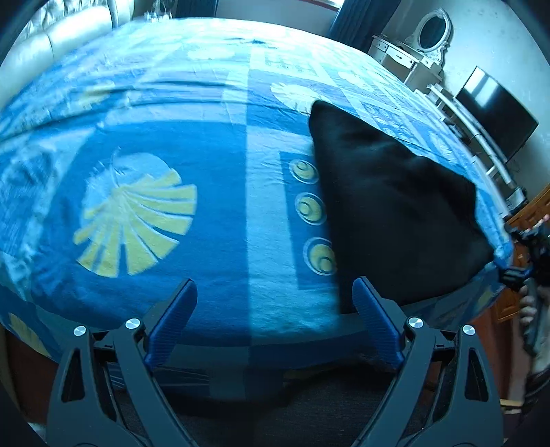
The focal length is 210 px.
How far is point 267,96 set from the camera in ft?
1.002

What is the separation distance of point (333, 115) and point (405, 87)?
1058 millimetres

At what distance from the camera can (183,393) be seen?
0.342ft

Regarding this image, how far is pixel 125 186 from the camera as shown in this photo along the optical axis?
16.5cm

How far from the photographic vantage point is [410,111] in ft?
1.761

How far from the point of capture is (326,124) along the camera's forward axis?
0.791 ft

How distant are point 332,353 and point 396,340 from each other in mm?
96

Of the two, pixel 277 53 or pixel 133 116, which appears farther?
pixel 277 53

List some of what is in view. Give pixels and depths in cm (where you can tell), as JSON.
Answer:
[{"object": "bed", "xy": [213, 220], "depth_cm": 17.2}, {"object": "mirror", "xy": [430, 34]}, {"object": "black pants", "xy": [395, 213], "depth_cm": 18.7}, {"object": "dark screen", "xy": [495, 113]}]

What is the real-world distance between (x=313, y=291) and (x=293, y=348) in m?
0.049

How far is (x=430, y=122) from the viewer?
1.876ft

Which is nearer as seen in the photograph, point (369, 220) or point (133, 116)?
point (369, 220)

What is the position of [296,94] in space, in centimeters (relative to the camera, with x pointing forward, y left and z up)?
(33.7, -3.9, 23.7)

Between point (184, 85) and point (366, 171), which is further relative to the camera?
point (184, 85)

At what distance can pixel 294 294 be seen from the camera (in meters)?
0.157

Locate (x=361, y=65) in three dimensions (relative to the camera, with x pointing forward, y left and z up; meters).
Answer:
(0.740, -0.409, 0.748)

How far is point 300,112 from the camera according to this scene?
29.8 centimetres

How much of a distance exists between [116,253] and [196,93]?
0.265 m
